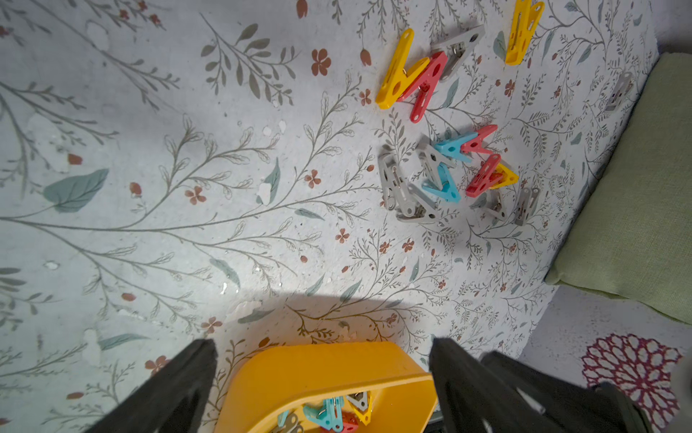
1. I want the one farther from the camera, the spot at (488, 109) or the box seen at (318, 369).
The spot at (488, 109).
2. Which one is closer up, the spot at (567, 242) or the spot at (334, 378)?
The spot at (334, 378).
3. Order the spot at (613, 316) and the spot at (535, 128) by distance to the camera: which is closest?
The spot at (535, 128).
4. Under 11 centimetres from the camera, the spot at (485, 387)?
Yes.
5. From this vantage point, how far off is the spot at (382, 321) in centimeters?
Around 30 centimetres.
